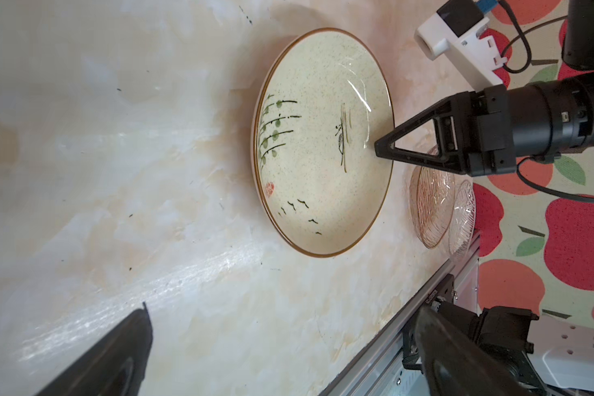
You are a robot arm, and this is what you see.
**Question:** What's the approach distance from the fingertips to the plate at (322, 115)?
**Answer:** Approx. 18.8 centimetres.

**Question:** Across and up/down, how far is the plate at (322, 115) from where the TCP is pointing?
**Answer:** Move 4.1 centimetres right and 1.2 centimetres up.

